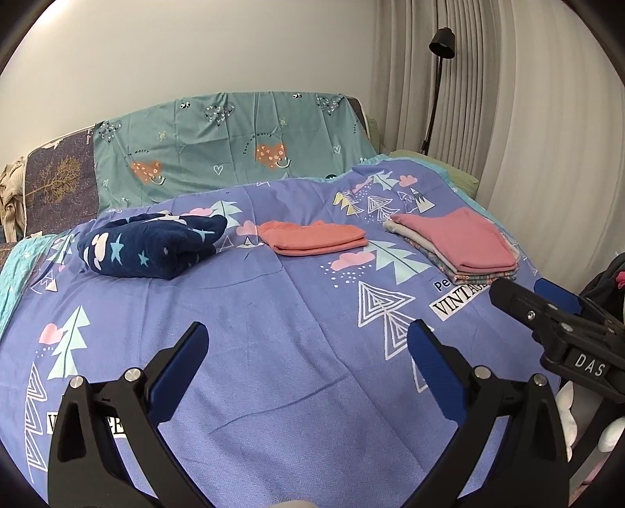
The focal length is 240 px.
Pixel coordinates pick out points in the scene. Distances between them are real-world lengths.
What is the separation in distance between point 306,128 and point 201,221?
34.82 inches

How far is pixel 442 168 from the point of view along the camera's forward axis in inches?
33.45

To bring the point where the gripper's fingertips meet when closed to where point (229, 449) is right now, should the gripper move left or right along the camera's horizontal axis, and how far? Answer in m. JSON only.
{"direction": "left", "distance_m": 0.077}

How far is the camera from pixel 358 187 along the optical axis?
2.777 feet

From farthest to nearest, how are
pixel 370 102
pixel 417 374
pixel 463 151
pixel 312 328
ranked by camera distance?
pixel 370 102, pixel 463 151, pixel 312 328, pixel 417 374

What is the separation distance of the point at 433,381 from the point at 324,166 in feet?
3.829

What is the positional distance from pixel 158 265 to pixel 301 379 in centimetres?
29.1

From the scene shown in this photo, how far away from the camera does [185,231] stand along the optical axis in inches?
15.62

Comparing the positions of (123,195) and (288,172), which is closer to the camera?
(123,195)

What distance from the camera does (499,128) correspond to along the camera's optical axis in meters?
0.726

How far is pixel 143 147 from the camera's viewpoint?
0.814 m

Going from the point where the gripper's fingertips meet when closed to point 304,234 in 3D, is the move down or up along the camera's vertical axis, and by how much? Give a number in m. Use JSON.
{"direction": "up", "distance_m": 0.077}

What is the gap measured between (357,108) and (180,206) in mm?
1102

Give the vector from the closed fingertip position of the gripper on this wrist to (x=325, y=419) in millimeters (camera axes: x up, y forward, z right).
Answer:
(-137, 79, 17)

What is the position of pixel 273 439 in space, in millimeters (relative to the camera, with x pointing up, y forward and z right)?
(-182, 185, -36)

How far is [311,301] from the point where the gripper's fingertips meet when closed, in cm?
22.5

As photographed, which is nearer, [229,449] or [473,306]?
[229,449]

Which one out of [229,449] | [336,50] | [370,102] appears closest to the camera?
[229,449]

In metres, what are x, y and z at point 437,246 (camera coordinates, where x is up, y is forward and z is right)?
(0.016, 0.393, 0.231)

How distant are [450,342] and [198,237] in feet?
1.500

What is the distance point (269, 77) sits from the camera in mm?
1062

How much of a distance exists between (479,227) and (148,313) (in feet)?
2.168

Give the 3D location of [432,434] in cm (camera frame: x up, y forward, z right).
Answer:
(-19.4, 18.1, 13.3)

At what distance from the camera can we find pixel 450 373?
0.068 m

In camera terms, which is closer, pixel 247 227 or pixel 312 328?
pixel 312 328

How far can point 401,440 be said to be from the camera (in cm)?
18.1

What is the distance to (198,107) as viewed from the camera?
0.879m
